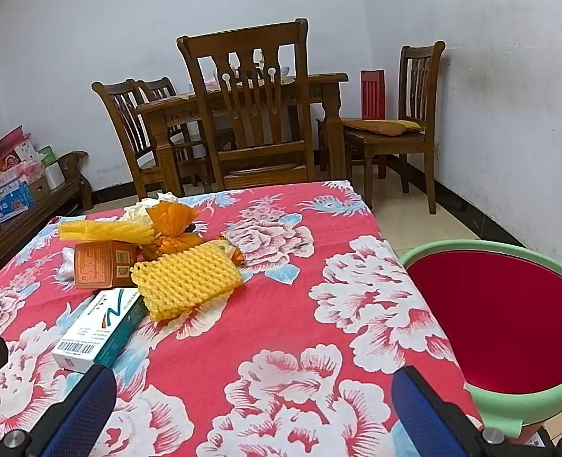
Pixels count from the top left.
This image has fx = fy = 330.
### Point (497,296) and point (521,173): distance? Use cm. No need to be exact. Format: JSON
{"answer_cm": 103}

### Is point (521,173) nearer the camera than point (71,37), or is it the reverse? Format: JSON
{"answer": "point (521,173)"}

### From where this photo was taken, how far away is point (497,296)? Use cm. No need to be exact. Format: JSON
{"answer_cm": 36}

### Depth order question: does point (25,412) come after point (259,25) going away from the camera? Format: JSON
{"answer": false}

### Where along the depth axis is point (209,288), counting from the camera? Use cm. No need to be exact. Format: JSON
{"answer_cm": 26}

### What depth does the camera see point (178,195) at? Use cm. No need to be exact. Format: JSON
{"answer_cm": 136}

